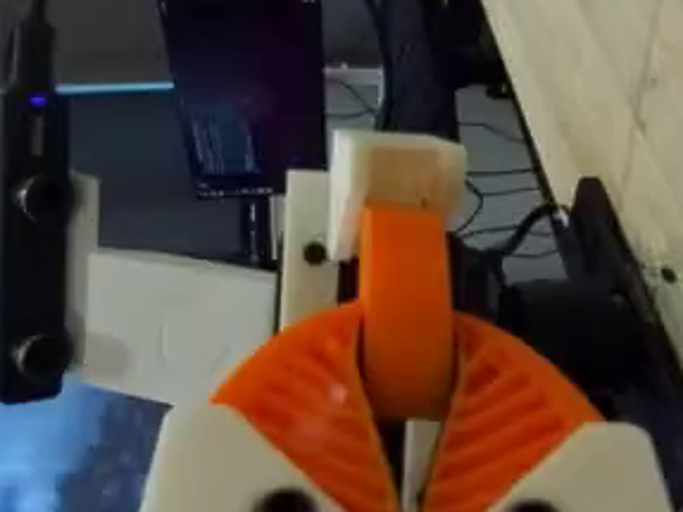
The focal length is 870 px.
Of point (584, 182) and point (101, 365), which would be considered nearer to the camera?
point (101, 365)

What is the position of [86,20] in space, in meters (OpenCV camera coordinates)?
(-0.908, -0.844, 3.205)

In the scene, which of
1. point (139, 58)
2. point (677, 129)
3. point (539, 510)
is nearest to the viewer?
point (539, 510)

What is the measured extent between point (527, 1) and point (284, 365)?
1.803 feet

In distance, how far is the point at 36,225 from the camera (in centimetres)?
34.3

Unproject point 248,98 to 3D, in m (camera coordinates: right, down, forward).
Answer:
(-0.227, -0.388, 2.183)

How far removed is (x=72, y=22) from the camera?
319.8 centimetres

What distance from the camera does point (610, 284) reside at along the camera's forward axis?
478 mm

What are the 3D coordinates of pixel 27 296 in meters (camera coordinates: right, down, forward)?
(-0.122, 0.016, 0.347)

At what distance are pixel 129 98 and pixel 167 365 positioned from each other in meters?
2.835

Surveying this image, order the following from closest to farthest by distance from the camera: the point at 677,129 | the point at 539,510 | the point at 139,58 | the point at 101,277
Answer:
the point at 539,510, the point at 101,277, the point at 677,129, the point at 139,58

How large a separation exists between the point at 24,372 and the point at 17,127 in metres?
0.095

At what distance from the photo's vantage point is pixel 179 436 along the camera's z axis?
155mm

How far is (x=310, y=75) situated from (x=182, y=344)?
1889mm

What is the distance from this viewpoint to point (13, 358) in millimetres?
349

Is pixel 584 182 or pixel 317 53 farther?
pixel 317 53

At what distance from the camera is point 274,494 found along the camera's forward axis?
0.143 metres

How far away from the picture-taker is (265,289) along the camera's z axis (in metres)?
0.318

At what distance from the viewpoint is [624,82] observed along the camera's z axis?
477 mm

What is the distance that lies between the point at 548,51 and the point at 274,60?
1582 mm

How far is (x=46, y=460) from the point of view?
2.314 m

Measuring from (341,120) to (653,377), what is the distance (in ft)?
7.187
